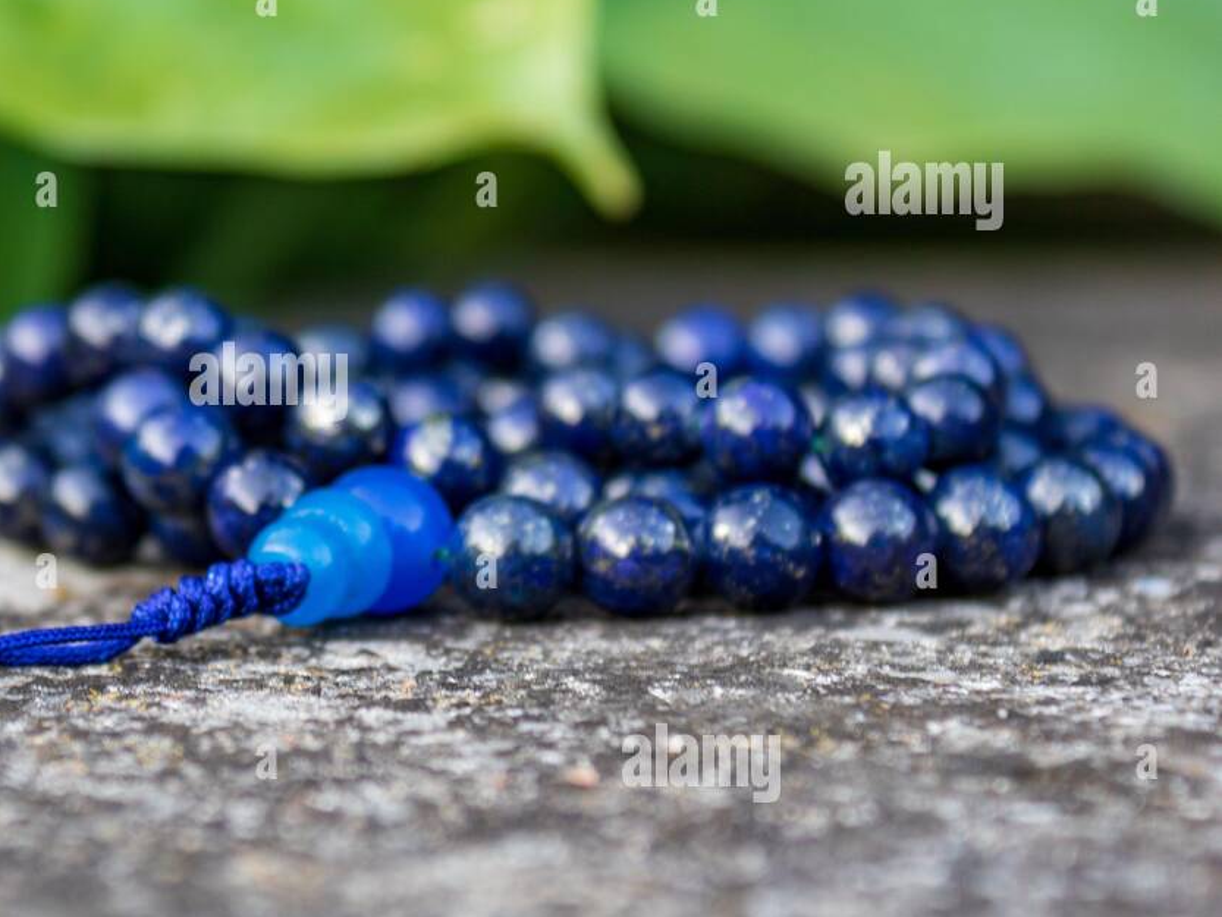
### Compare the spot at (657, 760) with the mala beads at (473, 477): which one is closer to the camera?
The spot at (657, 760).

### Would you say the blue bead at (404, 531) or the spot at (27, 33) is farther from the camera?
The spot at (27, 33).

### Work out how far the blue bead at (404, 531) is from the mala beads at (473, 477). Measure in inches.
~0.5 inches.

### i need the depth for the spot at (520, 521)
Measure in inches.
~8.6 inches.

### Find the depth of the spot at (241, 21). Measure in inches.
~11.2 inches.

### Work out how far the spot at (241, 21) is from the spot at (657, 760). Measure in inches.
~4.5 inches.

